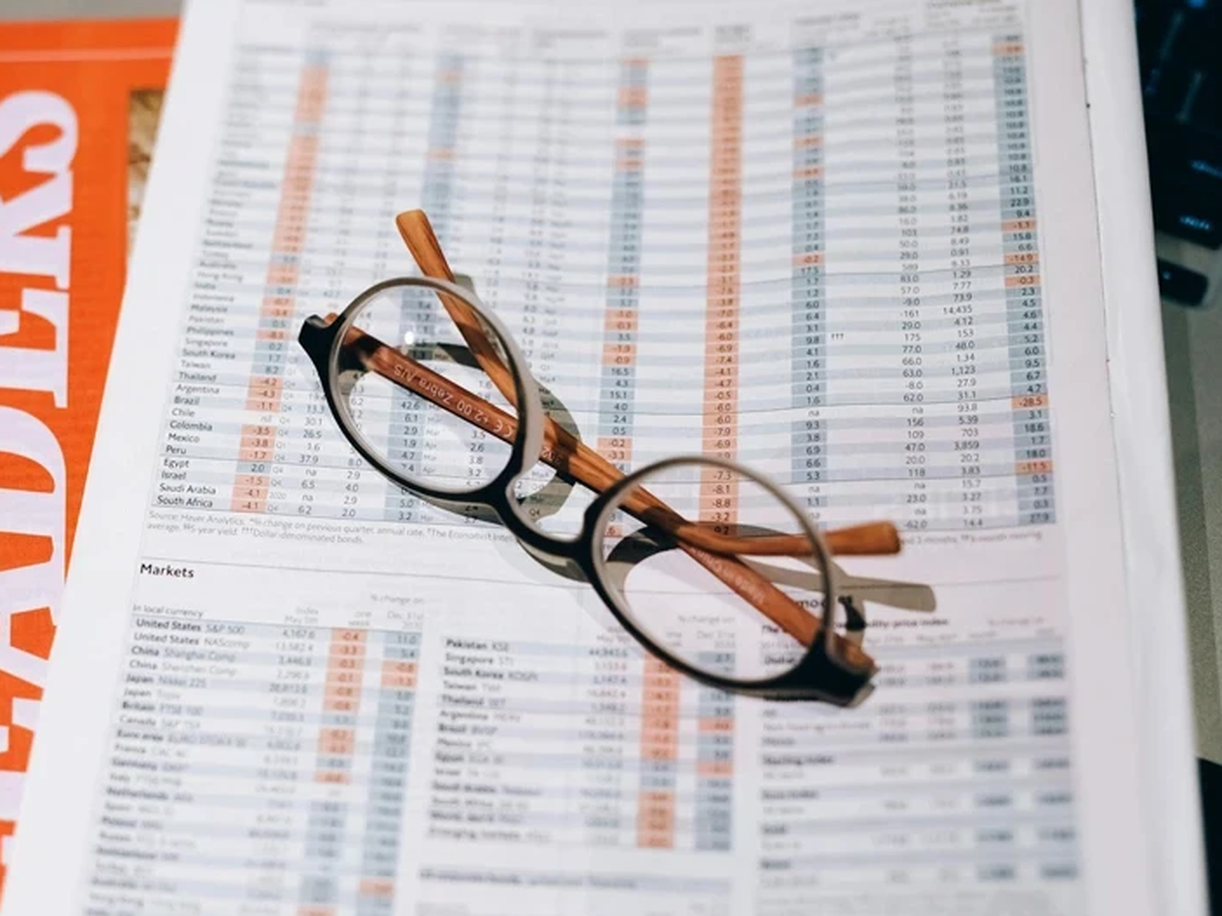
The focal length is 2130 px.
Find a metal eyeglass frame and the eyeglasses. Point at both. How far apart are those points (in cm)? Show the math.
Metal eyeglass frame: pixel (597, 515), depth ~ 41.3 cm
Eyeglasses: pixel (628, 524), depth ~ 42.9 cm
Difference in the image plane ~ 0.8 cm
Depth difference = 42.9 - 41.3 = 1.6 cm
Straight-line distance = sqrt(difference in the image plane**2 + depth difference**2) = sqrt(0.8**2 + 1.6**2) = 1.8 cm
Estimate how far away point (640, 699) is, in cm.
41.5
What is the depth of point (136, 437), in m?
0.444
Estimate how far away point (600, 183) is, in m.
0.464
